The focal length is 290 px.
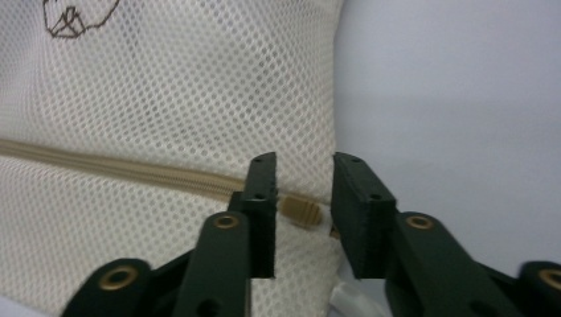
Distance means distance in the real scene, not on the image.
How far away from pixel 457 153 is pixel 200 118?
122 millimetres

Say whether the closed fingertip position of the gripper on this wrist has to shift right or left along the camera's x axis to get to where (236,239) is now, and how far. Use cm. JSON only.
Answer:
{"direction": "left", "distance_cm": 1.8}

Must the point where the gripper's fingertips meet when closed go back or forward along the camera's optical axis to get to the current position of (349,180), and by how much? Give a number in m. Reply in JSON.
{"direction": "back", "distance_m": 0.030}

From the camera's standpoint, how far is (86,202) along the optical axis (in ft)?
0.471

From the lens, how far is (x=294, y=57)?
132 mm

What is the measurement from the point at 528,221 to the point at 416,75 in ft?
0.297

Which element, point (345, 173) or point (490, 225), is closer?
point (345, 173)

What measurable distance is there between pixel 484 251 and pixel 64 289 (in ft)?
0.613

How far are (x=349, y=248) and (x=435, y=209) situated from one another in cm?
6.5

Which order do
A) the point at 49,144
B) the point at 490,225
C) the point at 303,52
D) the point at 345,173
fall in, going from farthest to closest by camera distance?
the point at 49,144 > the point at 303,52 > the point at 490,225 > the point at 345,173

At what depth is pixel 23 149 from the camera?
178mm

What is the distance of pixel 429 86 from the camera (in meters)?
0.157

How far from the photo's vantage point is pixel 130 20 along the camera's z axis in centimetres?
15.7

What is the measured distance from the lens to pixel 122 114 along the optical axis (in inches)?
6.17

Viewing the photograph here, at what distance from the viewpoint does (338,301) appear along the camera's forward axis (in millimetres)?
99

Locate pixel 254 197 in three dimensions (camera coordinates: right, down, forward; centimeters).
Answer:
(-0.6, 1.0, 7.3)

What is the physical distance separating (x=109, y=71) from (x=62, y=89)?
3.3 centimetres

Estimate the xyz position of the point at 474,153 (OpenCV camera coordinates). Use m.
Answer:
(0.090, -0.002, 0.132)

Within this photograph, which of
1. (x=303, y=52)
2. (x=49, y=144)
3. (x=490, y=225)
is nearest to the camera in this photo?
(x=490, y=225)

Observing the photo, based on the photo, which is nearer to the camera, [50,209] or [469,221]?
[469,221]

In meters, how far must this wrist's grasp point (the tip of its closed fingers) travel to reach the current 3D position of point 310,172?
0.004

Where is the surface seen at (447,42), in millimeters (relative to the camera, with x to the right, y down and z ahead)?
(99, -68, 169)

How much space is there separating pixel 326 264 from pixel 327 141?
0.051 meters

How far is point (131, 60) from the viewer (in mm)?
159

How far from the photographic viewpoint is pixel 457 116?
0.143m

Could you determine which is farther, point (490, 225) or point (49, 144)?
point (49, 144)

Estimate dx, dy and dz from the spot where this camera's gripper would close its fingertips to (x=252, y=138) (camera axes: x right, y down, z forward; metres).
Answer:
(-0.021, -0.015, 0.014)
